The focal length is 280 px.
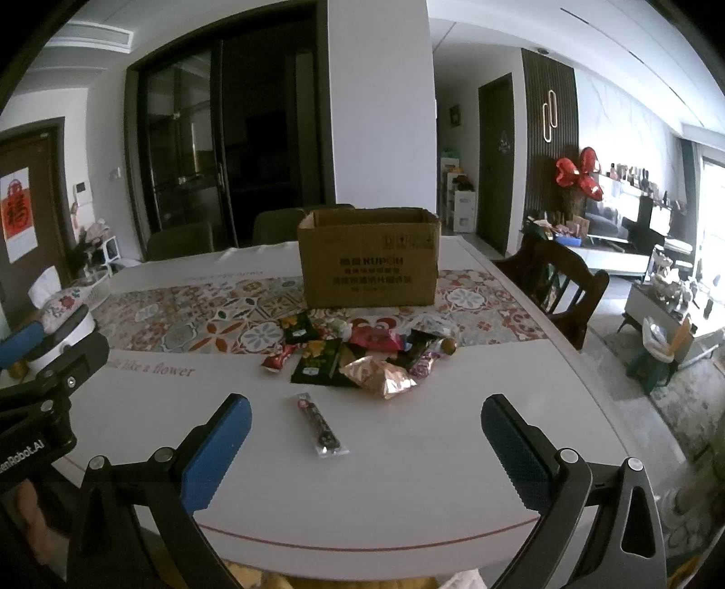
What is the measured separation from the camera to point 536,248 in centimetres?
71.7

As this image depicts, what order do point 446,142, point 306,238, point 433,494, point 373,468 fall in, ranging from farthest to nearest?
point 446,142
point 306,238
point 373,468
point 433,494

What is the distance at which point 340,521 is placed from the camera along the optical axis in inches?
7.49

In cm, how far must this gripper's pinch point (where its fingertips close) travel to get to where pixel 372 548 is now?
16.1

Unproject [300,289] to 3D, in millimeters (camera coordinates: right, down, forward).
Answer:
(-141, -48, 583)

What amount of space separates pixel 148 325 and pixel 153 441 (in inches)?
13.48

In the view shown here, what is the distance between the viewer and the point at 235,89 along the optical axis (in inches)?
48.65

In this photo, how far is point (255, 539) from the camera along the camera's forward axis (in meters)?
0.17

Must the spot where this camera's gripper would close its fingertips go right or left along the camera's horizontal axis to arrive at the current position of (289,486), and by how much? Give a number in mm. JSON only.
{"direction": "left", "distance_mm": 75}

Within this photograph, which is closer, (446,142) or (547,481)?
(547,481)

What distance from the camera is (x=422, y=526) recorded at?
0.18 metres

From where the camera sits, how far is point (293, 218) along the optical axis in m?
0.91

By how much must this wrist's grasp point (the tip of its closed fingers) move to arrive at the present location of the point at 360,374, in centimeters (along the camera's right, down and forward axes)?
(-0.9, 3.6, 18.7)

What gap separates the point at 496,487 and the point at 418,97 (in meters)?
1.74

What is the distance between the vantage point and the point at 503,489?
201 millimetres

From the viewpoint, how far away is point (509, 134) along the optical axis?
227.7 centimetres

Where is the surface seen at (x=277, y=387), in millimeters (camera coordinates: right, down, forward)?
(-115, 96, 337)

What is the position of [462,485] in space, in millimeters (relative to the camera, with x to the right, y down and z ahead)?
(89, 162, 213)

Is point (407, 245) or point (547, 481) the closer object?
point (547, 481)

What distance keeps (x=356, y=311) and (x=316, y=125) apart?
1477mm

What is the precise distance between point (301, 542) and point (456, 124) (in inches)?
188.32

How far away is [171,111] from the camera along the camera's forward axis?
120.7 cm

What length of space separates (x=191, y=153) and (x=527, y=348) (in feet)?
6.97

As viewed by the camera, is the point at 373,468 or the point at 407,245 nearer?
the point at 373,468

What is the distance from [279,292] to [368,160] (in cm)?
120.3

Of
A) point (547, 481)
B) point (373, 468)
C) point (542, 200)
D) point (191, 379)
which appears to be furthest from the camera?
point (542, 200)

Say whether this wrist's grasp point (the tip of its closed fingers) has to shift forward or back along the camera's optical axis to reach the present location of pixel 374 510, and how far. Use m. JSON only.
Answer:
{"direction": "forward", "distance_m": 0.070}
